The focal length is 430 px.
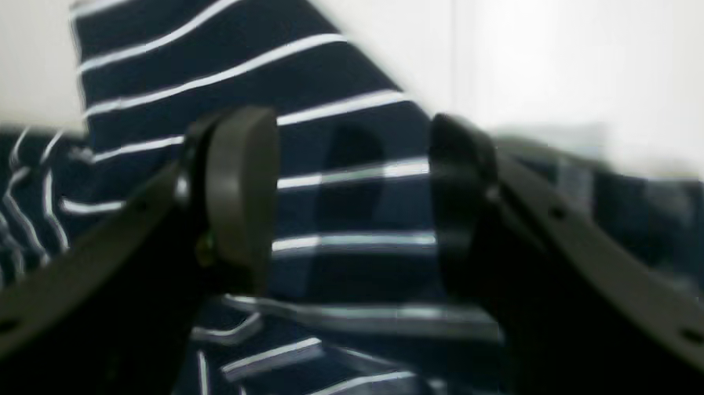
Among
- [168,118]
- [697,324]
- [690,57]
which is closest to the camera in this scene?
[697,324]

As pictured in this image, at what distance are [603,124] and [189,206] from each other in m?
0.141

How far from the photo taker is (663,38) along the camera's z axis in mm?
139

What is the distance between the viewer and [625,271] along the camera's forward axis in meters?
0.064

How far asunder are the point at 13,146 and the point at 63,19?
78mm

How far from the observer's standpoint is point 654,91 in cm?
14.4

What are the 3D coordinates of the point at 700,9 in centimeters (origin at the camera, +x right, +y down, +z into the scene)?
(11.1, -6.0, 13.4)

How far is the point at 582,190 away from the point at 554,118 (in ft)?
0.091

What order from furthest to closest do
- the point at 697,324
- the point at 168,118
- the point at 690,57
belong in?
the point at 168,118 > the point at 690,57 > the point at 697,324

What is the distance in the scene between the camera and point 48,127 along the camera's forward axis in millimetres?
240

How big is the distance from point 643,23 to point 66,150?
26.6 centimetres

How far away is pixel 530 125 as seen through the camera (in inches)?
6.30

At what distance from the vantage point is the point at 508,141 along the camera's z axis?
0.539 feet

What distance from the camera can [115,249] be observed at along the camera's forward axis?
6.9 cm

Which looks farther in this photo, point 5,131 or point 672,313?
point 5,131

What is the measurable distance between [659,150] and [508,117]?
0.051m

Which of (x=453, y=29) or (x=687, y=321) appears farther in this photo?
(x=453, y=29)

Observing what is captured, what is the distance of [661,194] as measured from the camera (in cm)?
14.4

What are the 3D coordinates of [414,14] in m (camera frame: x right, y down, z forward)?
(0.024, -0.072, 0.166)

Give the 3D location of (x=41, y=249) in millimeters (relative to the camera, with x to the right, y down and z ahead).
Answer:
(-176, 29, 242)

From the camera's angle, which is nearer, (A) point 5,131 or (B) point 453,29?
(B) point 453,29

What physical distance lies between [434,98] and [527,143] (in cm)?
3.9

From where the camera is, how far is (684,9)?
136 millimetres
